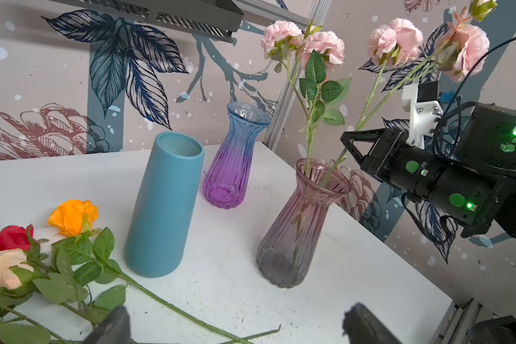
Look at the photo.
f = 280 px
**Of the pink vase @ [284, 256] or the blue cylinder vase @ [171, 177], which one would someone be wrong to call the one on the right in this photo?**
the blue cylinder vase

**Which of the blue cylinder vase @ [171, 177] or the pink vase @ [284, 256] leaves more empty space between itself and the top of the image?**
the pink vase

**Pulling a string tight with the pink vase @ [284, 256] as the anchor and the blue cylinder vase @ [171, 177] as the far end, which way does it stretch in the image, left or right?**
left

